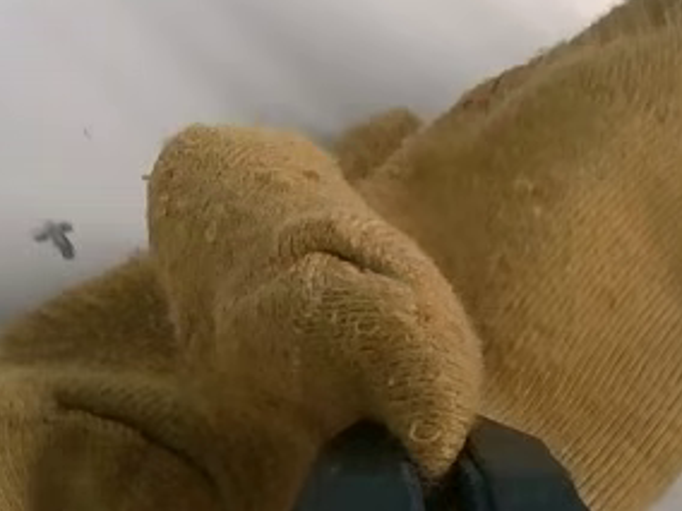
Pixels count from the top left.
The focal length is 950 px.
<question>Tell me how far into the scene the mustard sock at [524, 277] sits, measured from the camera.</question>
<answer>about 0.138 m</answer>
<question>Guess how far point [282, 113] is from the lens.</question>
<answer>about 0.205 m</answer>
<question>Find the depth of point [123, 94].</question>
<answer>about 0.186 m</answer>
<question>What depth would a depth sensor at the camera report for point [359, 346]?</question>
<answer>about 0.086 m</answer>
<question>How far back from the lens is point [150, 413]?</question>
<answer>about 0.117 m</answer>
